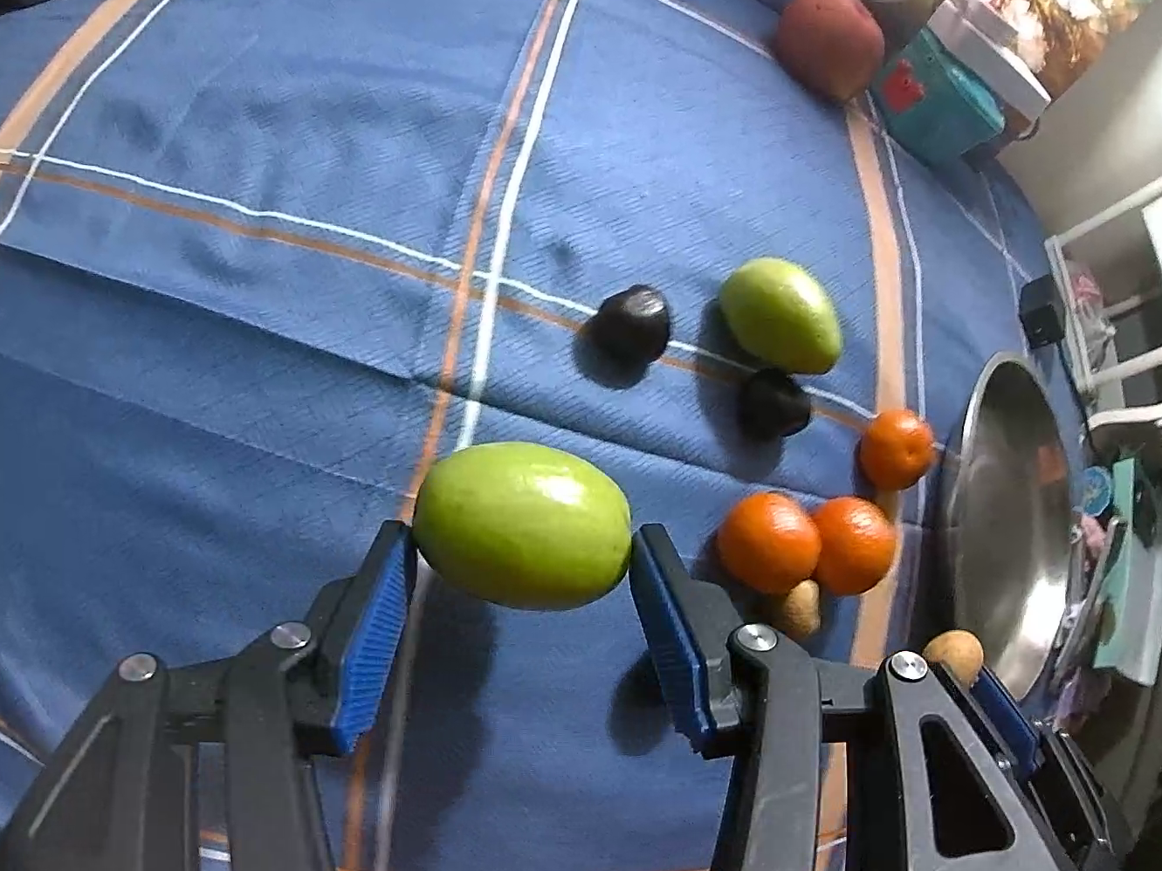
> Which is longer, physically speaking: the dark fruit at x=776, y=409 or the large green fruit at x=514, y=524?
The large green fruit.
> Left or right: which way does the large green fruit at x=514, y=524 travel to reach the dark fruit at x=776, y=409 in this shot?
Right.
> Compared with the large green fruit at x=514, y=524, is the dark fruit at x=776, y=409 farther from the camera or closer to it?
Farther.
